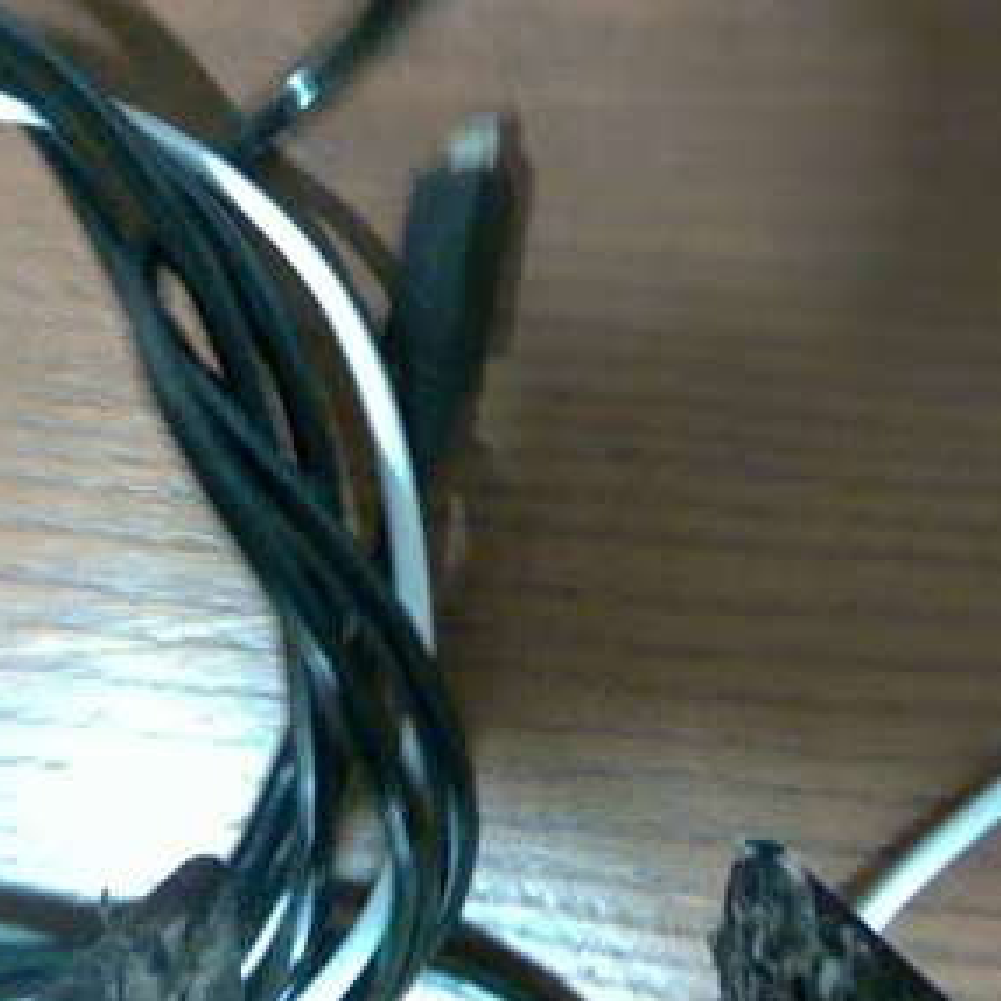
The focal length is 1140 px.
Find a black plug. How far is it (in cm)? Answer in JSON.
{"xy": [446, 316], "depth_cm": 12.9}
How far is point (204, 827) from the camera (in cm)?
13.5
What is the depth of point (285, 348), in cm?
12.7
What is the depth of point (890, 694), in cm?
12.9
